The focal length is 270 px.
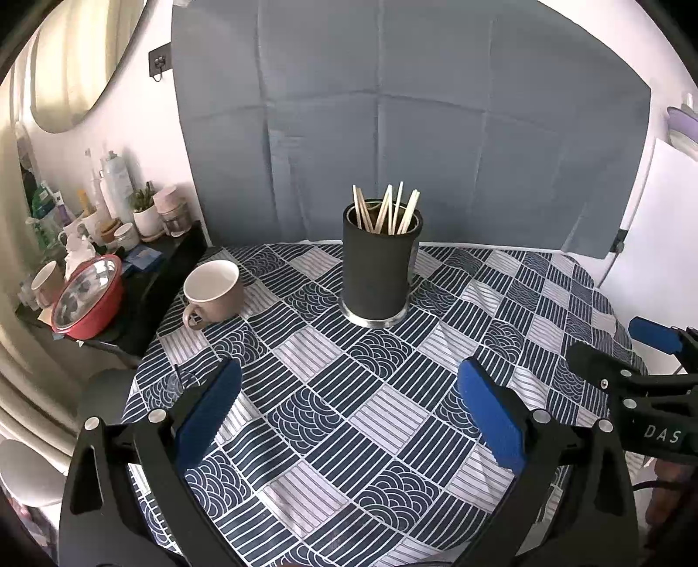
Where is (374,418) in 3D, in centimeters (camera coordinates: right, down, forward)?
(3.3, 16.7, 30.6)

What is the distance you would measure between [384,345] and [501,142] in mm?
440

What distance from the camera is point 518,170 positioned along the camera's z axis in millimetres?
443

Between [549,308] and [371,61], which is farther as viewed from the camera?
[549,308]

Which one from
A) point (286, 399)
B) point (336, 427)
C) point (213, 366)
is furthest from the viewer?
point (213, 366)

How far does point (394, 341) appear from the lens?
0.397 meters

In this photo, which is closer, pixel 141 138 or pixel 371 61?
pixel 371 61

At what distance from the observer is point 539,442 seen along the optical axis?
0.052m

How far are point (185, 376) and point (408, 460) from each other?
329 millimetres

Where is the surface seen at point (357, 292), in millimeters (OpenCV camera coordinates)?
(15, 12, 391)

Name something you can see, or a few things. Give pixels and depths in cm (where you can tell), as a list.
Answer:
- cluttered dark side shelf (143, 266): 40.2 cm
- beige mug (213, 288)
- red lidded pot (87, 301)
- grey cloth backdrop (392, 121): 40.5 cm
- black cylindrical holder (378, 270): 35.0 cm
- round table (332, 393): 33.2 cm

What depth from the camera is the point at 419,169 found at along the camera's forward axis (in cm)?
46.6

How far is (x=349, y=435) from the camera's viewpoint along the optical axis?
0.946 ft

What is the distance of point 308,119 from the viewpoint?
0.405 m

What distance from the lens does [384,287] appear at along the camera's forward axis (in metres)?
0.370

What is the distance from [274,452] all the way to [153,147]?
61.0cm

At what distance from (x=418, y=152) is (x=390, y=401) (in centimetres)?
41.8

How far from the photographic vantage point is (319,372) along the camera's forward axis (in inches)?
14.02
